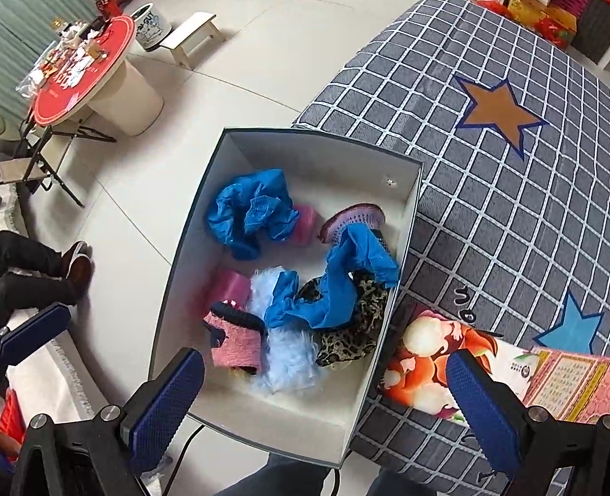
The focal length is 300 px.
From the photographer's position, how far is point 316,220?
1.119ft

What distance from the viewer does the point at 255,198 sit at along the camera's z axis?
28.5cm

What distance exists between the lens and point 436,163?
0.34m

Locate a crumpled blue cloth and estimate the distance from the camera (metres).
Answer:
[249,213], 0.285 metres

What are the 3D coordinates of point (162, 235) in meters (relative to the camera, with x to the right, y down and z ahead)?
(-0.546, -0.055, 1.047)

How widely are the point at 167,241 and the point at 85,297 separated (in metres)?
0.57

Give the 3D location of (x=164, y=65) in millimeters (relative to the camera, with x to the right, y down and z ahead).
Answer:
(-816, -1047, 1322)

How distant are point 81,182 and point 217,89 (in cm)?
89.3

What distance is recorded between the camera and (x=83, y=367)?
0.87 metres

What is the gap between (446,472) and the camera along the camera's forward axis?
0.808 feet

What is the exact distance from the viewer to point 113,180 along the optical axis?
46.68 inches

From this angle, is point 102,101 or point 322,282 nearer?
point 322,282

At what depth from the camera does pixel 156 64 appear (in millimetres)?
1347

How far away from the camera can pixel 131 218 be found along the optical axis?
1.10 metres

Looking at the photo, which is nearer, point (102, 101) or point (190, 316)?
point (190, 316)

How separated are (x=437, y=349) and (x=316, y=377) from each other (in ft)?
0.37

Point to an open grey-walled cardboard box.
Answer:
[405,207]

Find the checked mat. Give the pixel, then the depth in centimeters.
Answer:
(538, 207), 29.4 centimeters

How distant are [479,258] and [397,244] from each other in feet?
0.33

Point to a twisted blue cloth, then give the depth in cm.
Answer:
[335,283], 24.7 cm
